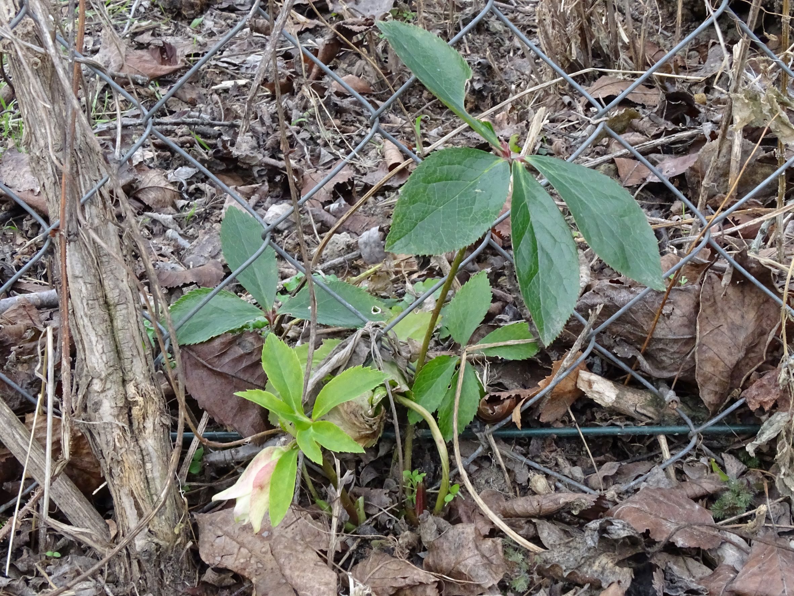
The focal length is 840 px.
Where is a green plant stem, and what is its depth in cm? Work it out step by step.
Position in the image: (439, 308)
Endpoints: (413, 376), (465, 246)
Apparent size = √((465 − 413)² + (376 − 246)²) = 140 px
Real size ≈ 5.2 cm
Distance from the camera = focal length × real size / apparent size = 840 × 5.2 / 140 = 31.2 cm
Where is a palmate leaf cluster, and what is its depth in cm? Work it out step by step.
Position in the image: (535, 214)
Endpoints: (378, 25), (661, 287)
Apparent size = √((661 − 378)² + (287 − 25)²) = 386 px
Real size ≈ 12.5 cm
Distance from the camera = focal length × real size / apparent size = 840 × 12.5 / 386 = 27.2 cm
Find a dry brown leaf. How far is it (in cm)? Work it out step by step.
Position in the image: (731, 334)
Endpoints: (712, 410), (744, 278)
Apparent size = √((744 − 712)² + (410 − 278)²) = 136 px
Real size ≈ 5.9 cm
Distance from the camera = focal length × real size / apparent size = 840 × 5.9 / 136 = 36.4 cm
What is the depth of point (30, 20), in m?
0.284
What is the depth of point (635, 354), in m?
0.382
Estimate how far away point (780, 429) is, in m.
0.345
